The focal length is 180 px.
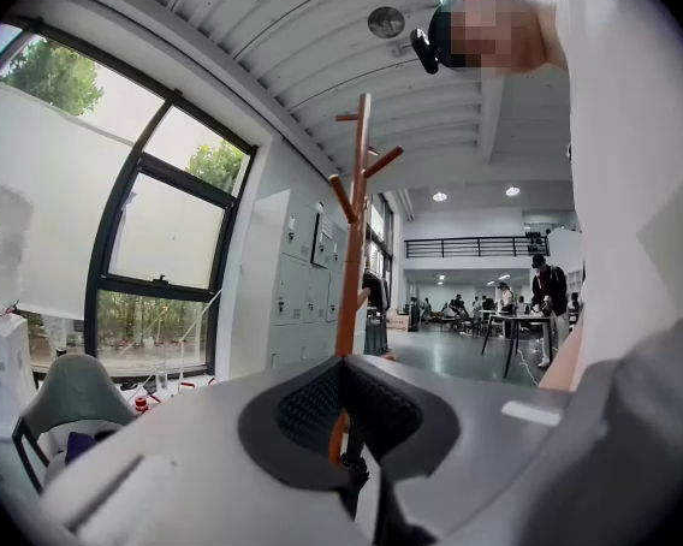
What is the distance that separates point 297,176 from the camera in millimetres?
1847

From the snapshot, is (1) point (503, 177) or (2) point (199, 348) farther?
(1) point (503, 177)

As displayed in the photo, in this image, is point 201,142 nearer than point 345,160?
Yes

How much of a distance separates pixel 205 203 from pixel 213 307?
887mm

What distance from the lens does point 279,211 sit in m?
1.158

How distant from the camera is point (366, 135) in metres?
0.378

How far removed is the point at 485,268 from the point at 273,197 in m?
5.837

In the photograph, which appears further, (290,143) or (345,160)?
(345,160)

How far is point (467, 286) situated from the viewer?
5009 mm

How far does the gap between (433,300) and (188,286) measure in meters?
6.047

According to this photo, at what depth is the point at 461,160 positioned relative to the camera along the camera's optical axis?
1.751 m

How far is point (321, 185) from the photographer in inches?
89.66

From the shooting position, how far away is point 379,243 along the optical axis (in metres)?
4.822

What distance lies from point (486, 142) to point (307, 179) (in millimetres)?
2050

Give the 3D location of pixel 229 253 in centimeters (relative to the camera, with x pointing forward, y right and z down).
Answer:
(141.7, -96.4, -16.7)

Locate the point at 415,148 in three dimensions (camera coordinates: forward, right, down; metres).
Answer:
(1.864, 0.902, -1.530)

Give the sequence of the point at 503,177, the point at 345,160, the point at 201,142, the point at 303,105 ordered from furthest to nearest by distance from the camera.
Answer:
the point at 345,160 > the point at 503,177 > the point at 303,105 > the point at 201,142

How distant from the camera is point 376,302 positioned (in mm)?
3804

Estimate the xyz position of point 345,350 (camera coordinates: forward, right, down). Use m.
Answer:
(0.306, 0.007, 0.137)

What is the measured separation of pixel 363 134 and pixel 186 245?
5.001 feet

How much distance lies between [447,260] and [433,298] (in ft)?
4.378

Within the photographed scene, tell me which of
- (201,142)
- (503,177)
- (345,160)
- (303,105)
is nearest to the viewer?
(201,142)

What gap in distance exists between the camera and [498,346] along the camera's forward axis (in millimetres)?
2977
